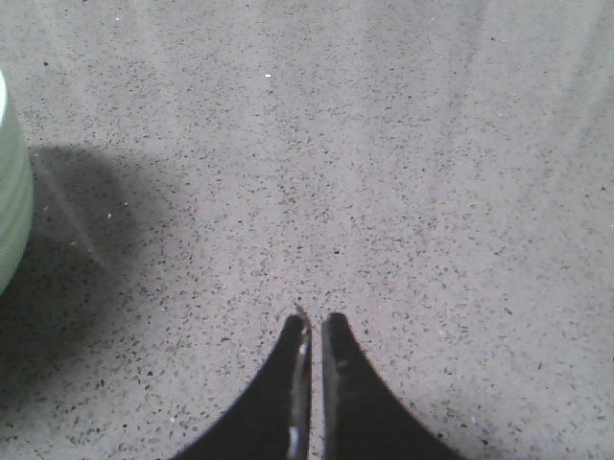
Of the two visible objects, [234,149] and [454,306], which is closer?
[454,306]

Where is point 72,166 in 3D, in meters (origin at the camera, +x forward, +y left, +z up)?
(0.310, 0.156, 0.035)

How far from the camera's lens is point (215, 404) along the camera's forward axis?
0.666 ft

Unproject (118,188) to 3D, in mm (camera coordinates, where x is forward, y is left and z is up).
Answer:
(294, 120, 20)

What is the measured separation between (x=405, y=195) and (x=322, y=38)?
0.200m

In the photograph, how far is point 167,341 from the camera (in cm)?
22.4

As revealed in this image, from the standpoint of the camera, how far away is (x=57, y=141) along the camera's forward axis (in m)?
0.328

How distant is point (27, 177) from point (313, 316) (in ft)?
0.484

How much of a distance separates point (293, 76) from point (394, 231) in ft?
0.572

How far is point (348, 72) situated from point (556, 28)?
193 mm

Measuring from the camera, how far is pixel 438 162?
0.302m

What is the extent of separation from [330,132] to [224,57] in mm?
136

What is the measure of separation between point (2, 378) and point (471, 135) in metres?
0.298

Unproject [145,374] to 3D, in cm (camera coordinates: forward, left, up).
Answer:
(21.3, 7.5, -7.0)

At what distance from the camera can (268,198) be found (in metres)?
0.285

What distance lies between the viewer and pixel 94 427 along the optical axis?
19.8 centimetres

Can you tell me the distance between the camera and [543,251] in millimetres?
252

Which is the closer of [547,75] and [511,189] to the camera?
[511,189]

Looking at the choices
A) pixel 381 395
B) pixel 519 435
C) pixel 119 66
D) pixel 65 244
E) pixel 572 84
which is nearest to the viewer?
pixel 381 395

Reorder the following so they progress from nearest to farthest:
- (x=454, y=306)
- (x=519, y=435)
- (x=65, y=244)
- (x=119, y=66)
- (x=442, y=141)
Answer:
(x=519, y=435), (x=454, y=306), (x=65, y=244), (x=442, y=141), (x=119, y=66)

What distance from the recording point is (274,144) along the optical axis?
1.047 feet

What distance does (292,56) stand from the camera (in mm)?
394

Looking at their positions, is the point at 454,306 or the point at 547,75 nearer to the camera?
the point at 454,306
